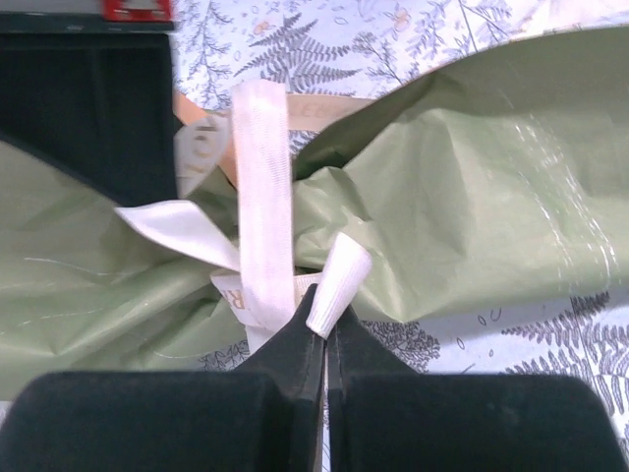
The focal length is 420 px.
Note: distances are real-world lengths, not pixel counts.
Between point (328, 296) and point (587, 242), the distance is 10.6 cm.
From the lens, point (174, 219) is about 17.8 cm away.
In the depth comparison of point (191, 85) and point (488, 202), the closer one is point (488, 202).
From the look of it, point (480, 25) is 25.5 cm from the camera.
Looking through the camera, point (161, 410) is about 3.2 cm away.
When point (587, 242) and point (328, 296) are compared by distance to the camera, the closer is point (328, 296).
